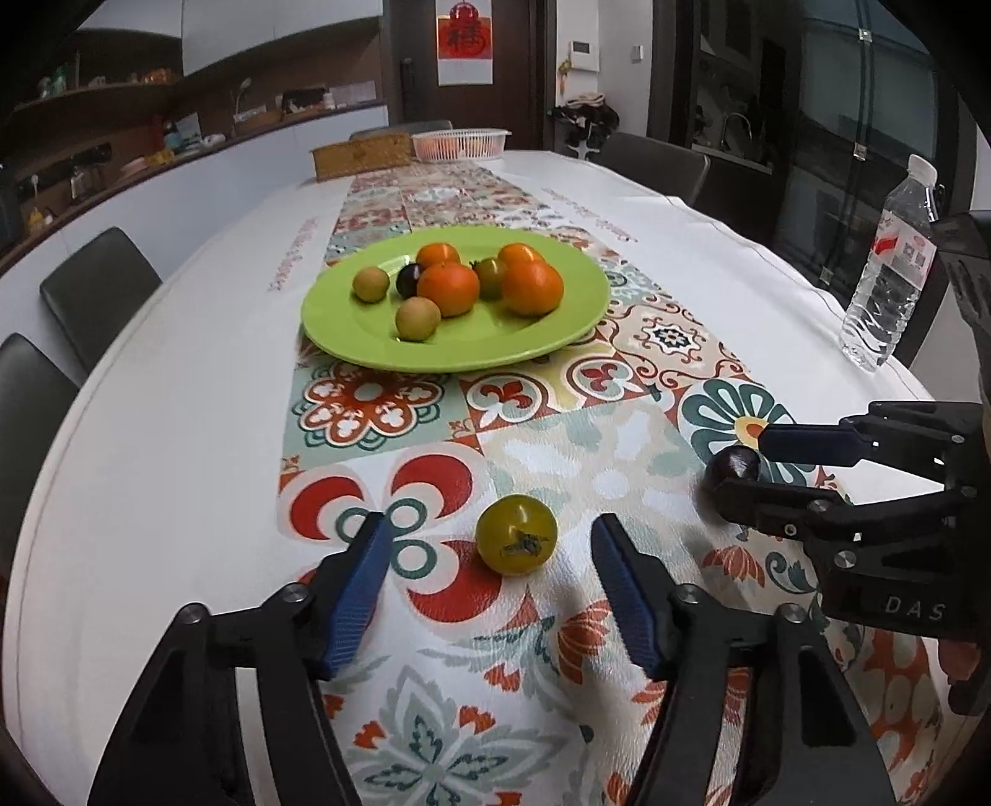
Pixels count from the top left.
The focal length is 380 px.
How wide is the green tomato where the fingers would close on it? Answer in a sentence.
It's about 0.028 m across.

Which object has the greater depth, the green plate or the green tomato? Answer in a sentence.
It would be the green plate.

Give me the range from the camera to the patterned runner. Answer in a sentence.
I'd say 0.179 m.

